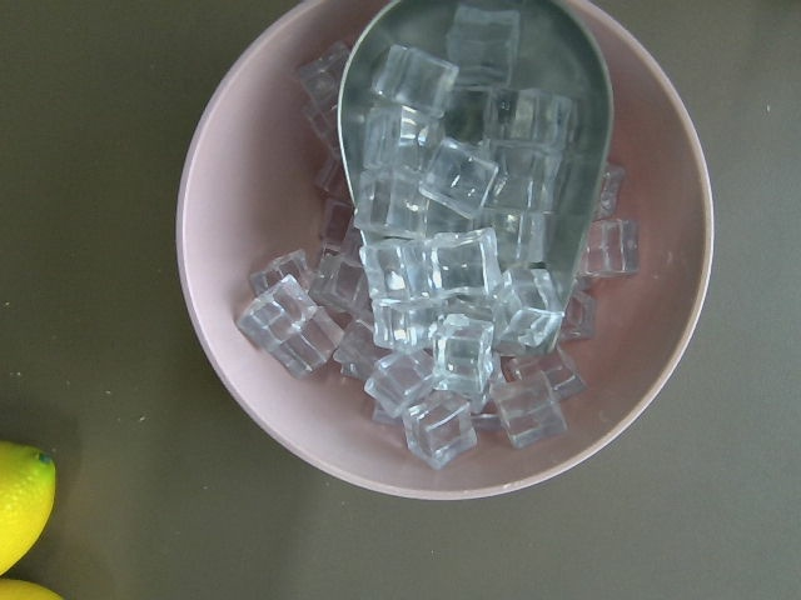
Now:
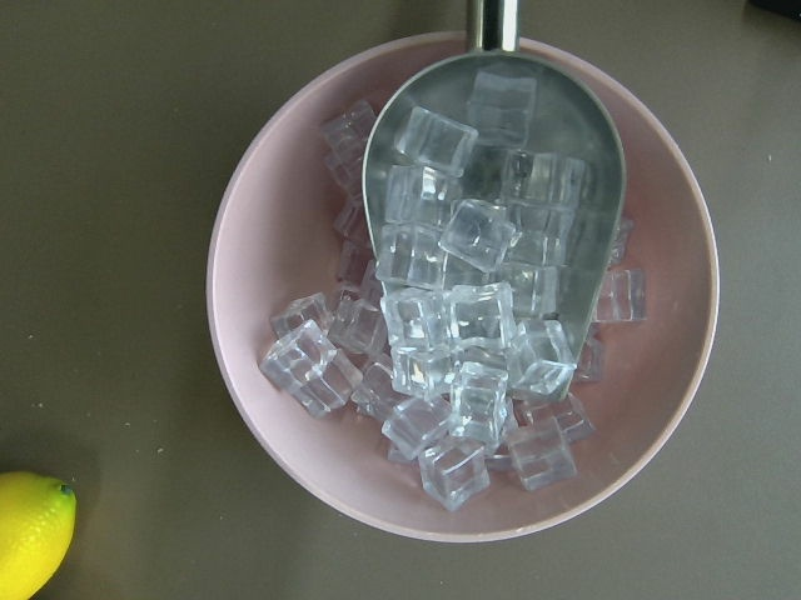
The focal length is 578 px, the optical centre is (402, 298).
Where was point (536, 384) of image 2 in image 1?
[523, 335]
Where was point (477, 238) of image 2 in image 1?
[457, 176]
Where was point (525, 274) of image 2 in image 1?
[509, 218]
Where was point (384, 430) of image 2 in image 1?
[367, 388]
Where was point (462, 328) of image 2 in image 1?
[445, 278]
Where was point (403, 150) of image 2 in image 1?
[381, 91]
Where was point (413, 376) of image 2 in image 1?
[396, 332]
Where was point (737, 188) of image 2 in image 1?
[734, 139]
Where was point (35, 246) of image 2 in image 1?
[9, 210]
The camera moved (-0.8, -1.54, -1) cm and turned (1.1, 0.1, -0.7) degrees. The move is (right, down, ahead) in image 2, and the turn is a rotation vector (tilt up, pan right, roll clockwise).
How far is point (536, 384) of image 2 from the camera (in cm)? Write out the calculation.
Same point in image 1: (523, 335)
Lens distortion: small
Without the rotation = (523, 335) rotated by (-1.1, -0.1, 0.7) degrees = (522, 348)
Disparity in y = 348 - 384 = -36 px
Pixels from centre = 348 - 298 = 50 px
Depth = (focal length * move down - pixels from centre * move ahead) / disparity = (578 * (-1.54) - 50 * (-1)) / (-36) = (-890.12 - (-50)) / (-36) = -840.12 / (-36) = 23.3 cm
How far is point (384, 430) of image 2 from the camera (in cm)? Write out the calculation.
Same point in image 1: (367, 388)
Lens distortion: small
Without the rotation = (367, 388) rotated by (-1.1, -0.1, 0.7) degrees = (365, 399)
Disparity in y = 399 - 430 = -31 px
Pixels from centre = 399 - 298 = 101 px
Depth = (focal length * move down - pixels from centre * move ahead) / disparity = (578 * (-1.54) - 101 * (-1)) / (-31) = (-890.12 - (-101)) / (-31) = -789.12 / (-31) = 25.5 cm
